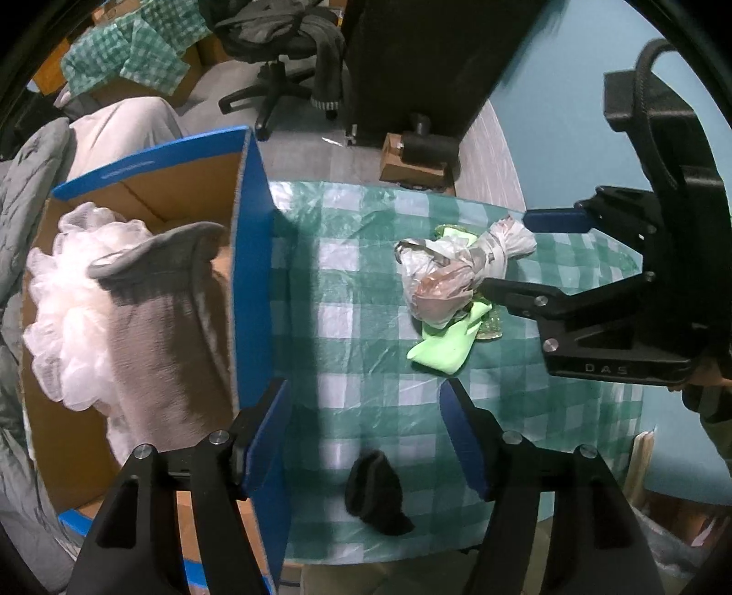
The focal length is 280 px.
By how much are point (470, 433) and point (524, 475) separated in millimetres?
25

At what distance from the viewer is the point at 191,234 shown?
119mm

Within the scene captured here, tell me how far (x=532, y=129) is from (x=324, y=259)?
28.52 inches

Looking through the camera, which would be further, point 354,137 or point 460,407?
point 354,137

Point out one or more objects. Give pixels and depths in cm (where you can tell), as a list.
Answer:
- blue-sided cardboard box (250, 275): 16.4 cm
- white mesh pouf (69, 311)
- grey cloth (169, 330): 12.3 cm
- checked tablecloth (357, 366): 23.7 cm
- dark sock (378, 494): 18.3 cm

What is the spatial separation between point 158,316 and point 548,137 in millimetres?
808

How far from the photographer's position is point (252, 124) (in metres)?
1.04

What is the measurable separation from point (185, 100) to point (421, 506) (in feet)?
6.34

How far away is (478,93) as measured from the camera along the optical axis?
0.70 m

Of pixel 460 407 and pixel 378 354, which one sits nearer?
pixel 460 407

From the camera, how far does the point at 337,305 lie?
244mm

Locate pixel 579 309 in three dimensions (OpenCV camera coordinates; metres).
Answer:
(0.099, 0.000, 0.102)

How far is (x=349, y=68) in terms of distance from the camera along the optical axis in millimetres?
666

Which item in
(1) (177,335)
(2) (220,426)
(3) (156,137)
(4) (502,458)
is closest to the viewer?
(4) (502,458)

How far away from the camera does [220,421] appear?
163mm

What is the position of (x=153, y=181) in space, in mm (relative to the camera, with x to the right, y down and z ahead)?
(-173, -104, 165)

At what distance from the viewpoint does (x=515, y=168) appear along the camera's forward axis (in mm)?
663

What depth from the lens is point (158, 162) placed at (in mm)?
146
